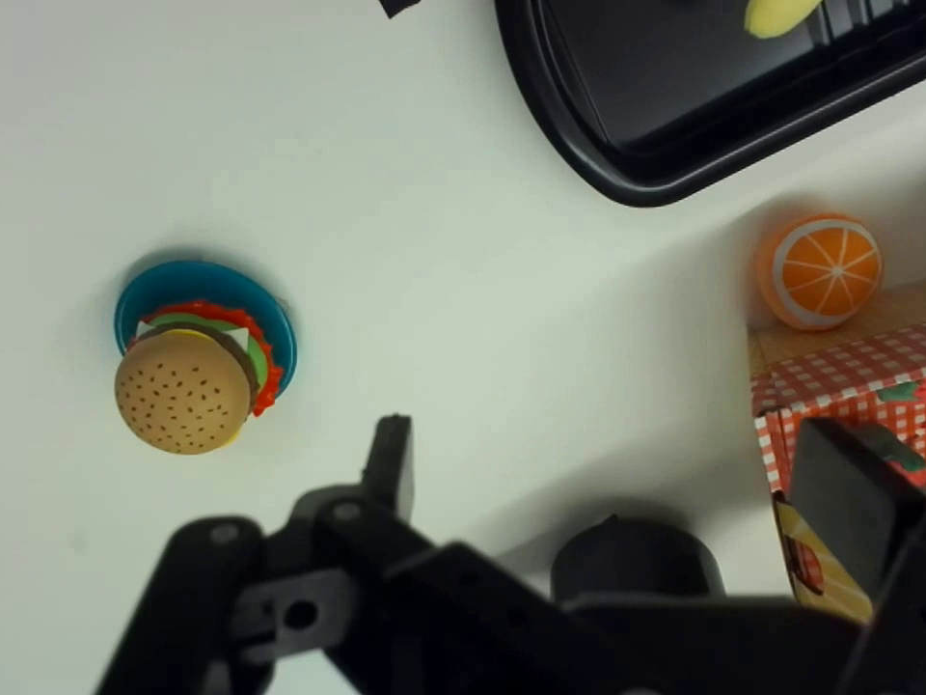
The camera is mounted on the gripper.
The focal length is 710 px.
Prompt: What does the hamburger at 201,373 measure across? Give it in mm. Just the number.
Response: 78

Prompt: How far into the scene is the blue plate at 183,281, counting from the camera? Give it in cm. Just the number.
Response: 37.0

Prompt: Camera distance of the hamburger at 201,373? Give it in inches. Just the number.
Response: 13.4

